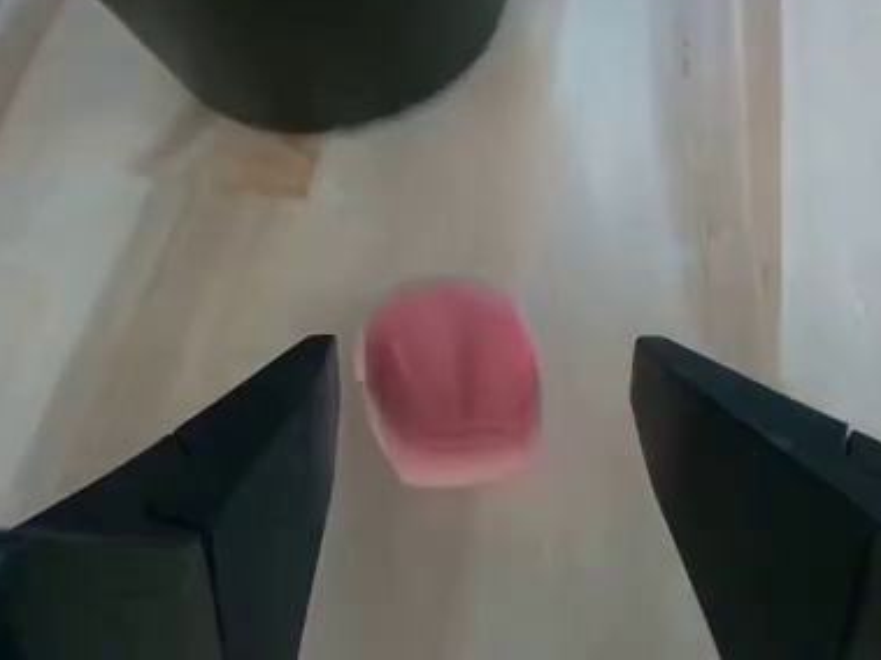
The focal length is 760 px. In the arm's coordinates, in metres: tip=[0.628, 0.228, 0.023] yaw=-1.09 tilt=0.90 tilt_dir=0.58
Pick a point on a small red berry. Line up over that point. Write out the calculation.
Small red berry: at (454, 382)
Spot straight below the gripper: (511, 387)
Gap right in the image ≈ -0.008 m
Gap up in the image ≈ 0.001 m
Image right, in the arm's axes = (cos(yaw), sin(yaw)) = (cos(-1.09), sin(-1.09)) = (0.462, -0.887)
Image up, in the arm's axes = (-sin(yaw), cos(yaw)) = (0.887, 0.462)
Move = gap right × image right + gap up × image up = -0.008 × (0.462, -0.887) + 0.001 × (0.887, 0.462) = (-0.003, 0.008) m
New position = tip + move = (0.628, 0.228) + (-0.003, 0.008) = (0.625, 0.236) m
Length of the move = √((-0.003)² + 0.008²) = 0.009 m
Lined up before the move (within 0.02 m)? 0.009 < 0.02, so yes
